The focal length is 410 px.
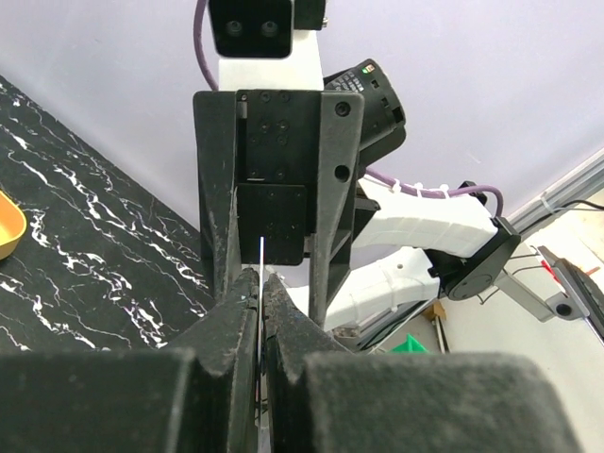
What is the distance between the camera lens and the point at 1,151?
561 mm

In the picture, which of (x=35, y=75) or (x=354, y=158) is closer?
(x=354, y=158)

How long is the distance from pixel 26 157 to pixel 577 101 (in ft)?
2.751

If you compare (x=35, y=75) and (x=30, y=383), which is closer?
(x=30, y=383)

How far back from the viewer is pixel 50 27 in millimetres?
664

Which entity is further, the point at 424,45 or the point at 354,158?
the point at 424,45

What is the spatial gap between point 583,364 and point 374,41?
2.672 m

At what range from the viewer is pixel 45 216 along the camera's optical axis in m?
0.541

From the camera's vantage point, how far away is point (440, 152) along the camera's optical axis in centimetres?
70.2

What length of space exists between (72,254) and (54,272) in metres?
0.042

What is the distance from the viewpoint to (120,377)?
31 millimetres

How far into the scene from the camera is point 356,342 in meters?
0.688

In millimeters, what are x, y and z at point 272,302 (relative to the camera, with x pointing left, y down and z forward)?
(8, 20, 109)

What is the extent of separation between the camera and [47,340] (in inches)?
17.02

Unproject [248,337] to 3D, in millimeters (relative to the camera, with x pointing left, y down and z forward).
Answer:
(12, 24, 87)

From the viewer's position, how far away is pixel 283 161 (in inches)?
8.74

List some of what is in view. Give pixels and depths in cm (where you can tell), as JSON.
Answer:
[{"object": "orange tray", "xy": [6, 222], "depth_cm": 47.0}, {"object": "card", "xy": [260, 260]}]

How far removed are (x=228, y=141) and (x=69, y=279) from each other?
1.367ft
